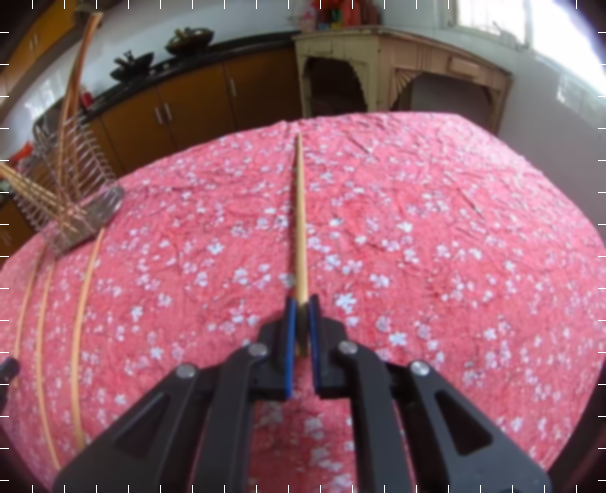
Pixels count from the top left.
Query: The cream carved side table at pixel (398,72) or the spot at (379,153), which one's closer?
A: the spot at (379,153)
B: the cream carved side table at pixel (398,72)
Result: A
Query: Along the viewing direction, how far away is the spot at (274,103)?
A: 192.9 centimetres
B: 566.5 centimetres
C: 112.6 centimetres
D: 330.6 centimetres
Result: C
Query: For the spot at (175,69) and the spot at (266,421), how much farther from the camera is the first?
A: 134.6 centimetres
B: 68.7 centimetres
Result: B
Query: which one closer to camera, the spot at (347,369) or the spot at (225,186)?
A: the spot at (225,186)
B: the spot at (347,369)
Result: B
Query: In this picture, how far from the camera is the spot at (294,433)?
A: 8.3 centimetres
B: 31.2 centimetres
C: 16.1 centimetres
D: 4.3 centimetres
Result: A
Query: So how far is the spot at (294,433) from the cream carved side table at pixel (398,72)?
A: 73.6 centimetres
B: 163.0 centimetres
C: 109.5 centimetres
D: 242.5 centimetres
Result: A
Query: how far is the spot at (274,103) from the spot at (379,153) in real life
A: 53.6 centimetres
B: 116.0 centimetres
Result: B
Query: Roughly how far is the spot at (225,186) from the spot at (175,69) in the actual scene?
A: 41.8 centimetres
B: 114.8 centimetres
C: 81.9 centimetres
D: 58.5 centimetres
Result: B
